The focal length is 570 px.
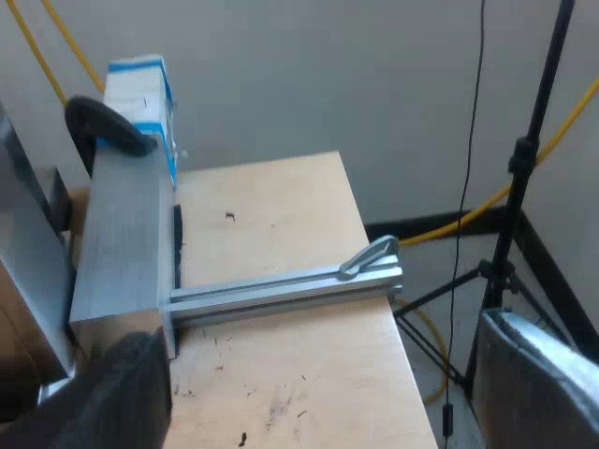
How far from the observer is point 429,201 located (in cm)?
156.8

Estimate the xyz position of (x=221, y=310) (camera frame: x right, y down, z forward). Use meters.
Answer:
(-0.087, 0.076, 0.578)

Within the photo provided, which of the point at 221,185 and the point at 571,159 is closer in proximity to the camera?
the point at 221,185

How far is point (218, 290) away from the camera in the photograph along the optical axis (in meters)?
0.58

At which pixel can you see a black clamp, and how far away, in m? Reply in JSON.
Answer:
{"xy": [103, 122], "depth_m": 0.708}

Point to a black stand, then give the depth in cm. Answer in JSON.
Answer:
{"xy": [524, 159], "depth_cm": 84.3}

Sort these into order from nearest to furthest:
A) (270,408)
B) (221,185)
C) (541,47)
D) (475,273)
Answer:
(270,408) → (221,185) → (475,273) → (541,47)

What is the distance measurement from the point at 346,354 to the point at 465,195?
1.09 meters

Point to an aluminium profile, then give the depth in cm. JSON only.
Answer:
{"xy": [281, 285], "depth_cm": 58.4}

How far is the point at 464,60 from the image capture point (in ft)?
4.20

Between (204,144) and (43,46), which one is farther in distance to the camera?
(204,144)

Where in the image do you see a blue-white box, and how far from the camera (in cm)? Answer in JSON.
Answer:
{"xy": [140, 94], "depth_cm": 82.9}

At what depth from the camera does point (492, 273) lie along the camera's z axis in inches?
41.39

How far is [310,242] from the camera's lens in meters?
0.67

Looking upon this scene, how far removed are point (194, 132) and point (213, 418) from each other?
3.042 ft

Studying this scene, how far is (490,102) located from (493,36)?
16.7 cm

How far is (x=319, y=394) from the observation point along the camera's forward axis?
1.726 ft

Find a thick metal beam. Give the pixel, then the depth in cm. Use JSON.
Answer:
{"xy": [117, 243], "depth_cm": 58.0}

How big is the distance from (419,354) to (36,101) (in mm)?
1040

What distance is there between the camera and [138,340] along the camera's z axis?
101 mm

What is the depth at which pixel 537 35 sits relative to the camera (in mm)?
1249

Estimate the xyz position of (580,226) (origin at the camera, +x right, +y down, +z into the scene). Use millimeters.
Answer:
(641, -19, 1356)

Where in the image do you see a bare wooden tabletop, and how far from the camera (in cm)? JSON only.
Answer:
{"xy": [271, 215], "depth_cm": 71.2}
